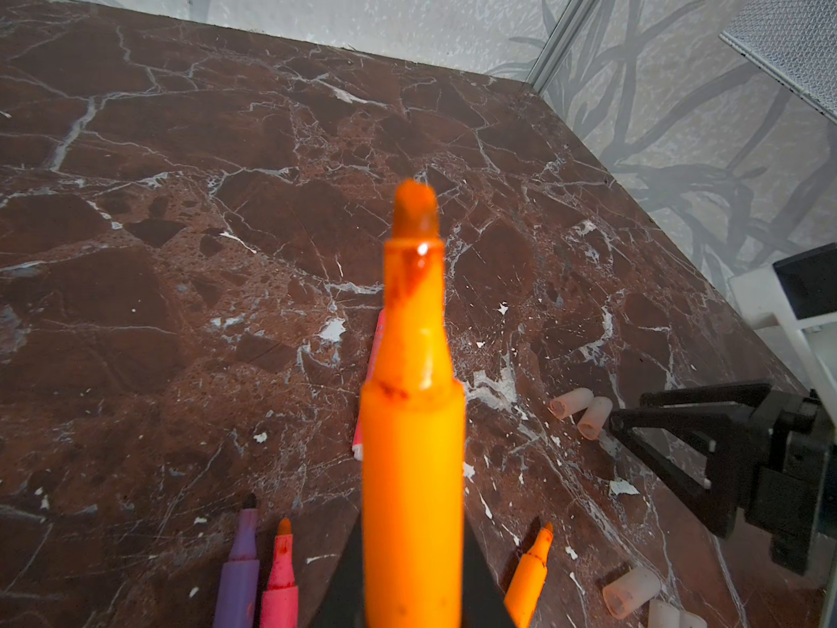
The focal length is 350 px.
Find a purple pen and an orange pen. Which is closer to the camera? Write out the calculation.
Purple pen: pixel (237, 571), depth ≈ 7.5 cm
Orange pen: pixel (411, 435), depth ≈ 5.2 cm
Compare the depths: 5.2 < 7.5
Answer: orange pen
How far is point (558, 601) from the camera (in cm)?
20.6
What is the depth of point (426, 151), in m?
0.410
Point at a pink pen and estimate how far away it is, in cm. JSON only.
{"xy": [279, 577], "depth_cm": 15.6}
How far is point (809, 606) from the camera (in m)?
0.275
